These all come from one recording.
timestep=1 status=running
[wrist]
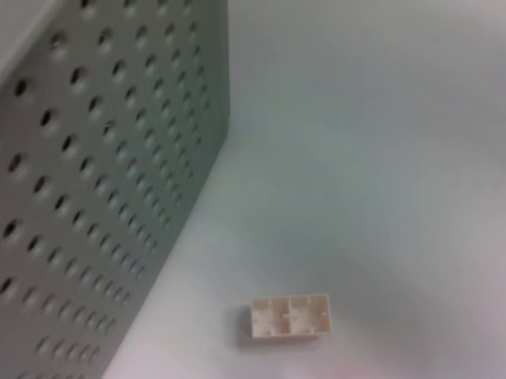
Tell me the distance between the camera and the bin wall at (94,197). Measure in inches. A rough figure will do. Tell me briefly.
About 5in.

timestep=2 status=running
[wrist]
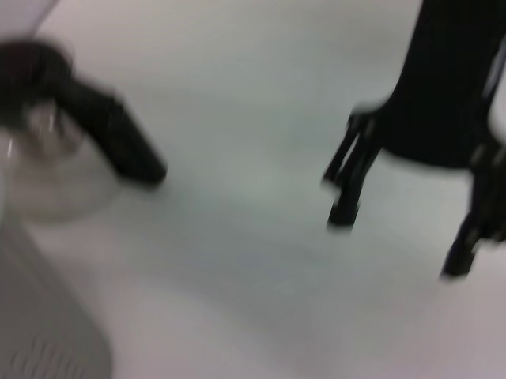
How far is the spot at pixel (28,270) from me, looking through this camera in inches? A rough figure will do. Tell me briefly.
Estimated at 8in.

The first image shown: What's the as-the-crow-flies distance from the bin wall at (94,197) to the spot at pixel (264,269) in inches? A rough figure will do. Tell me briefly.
I get 4in.

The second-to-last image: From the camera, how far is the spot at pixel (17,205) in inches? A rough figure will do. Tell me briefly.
Looks like 4in.

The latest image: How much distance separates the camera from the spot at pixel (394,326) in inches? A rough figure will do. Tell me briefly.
Maybe 13in.

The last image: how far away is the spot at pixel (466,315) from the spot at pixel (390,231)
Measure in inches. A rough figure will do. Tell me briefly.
Looks like 3in.

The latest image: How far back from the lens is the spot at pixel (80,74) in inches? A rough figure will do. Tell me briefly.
19in or so.

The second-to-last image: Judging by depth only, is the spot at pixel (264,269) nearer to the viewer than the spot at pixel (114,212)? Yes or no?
No.

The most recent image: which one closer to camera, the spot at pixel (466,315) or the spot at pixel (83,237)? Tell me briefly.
The spot at pixel (466,315) is closest.

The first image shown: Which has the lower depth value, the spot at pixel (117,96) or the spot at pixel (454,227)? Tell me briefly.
That's the spot at pixel (117,96).

